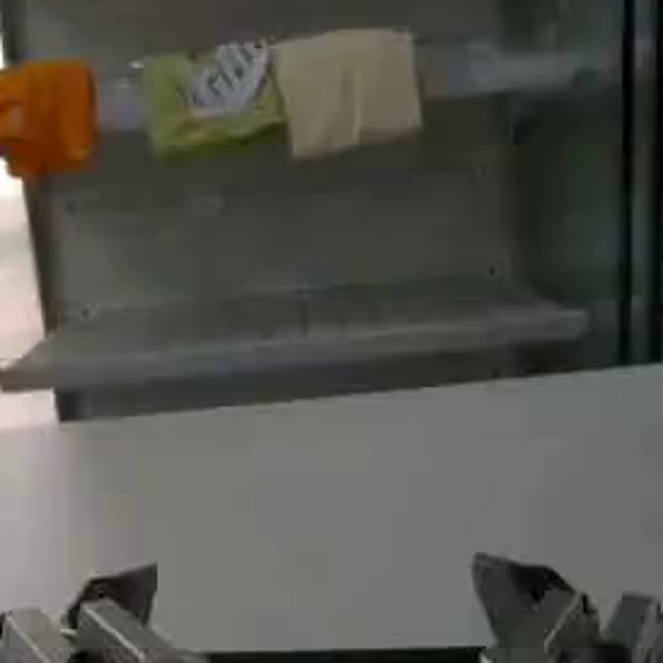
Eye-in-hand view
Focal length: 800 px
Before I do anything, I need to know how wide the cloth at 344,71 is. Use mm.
184 millimeters

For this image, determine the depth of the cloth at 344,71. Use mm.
1103 millimeters

